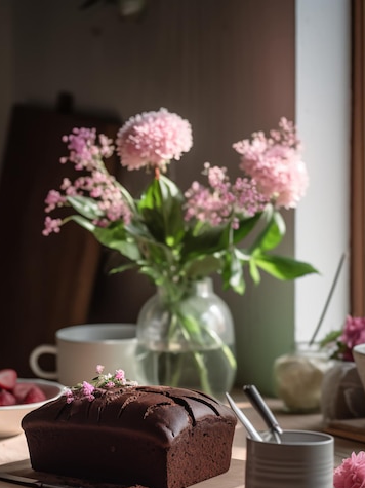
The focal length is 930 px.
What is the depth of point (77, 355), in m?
1.78
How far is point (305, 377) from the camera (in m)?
1.66
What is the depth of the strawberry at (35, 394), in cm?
153.5
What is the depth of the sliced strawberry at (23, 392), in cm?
156.1
